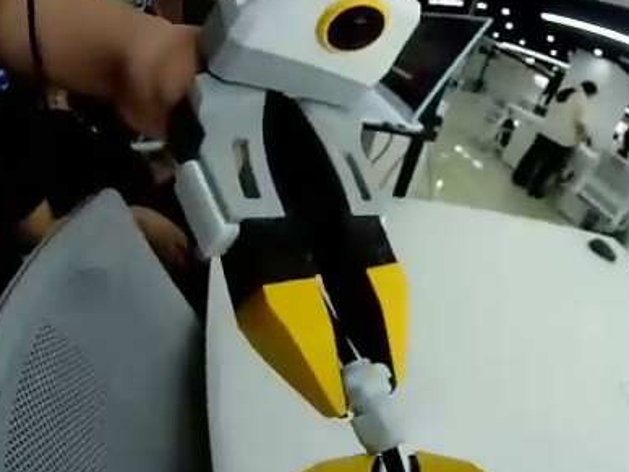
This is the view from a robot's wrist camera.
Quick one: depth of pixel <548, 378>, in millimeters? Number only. 343
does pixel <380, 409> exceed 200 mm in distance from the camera no
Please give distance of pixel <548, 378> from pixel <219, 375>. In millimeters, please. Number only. 404
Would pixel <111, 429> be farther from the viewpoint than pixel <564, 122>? no
